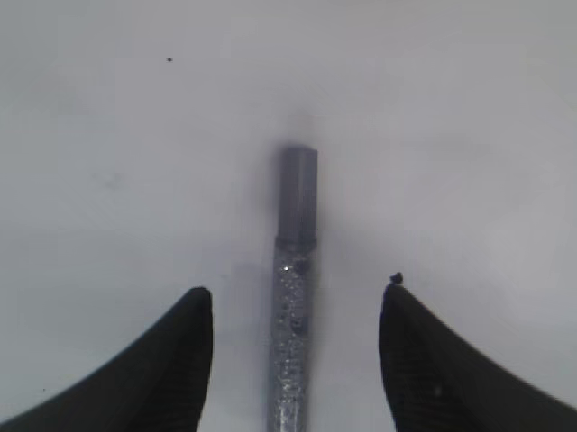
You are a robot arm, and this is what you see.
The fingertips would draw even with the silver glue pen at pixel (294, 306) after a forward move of 0.8 in.
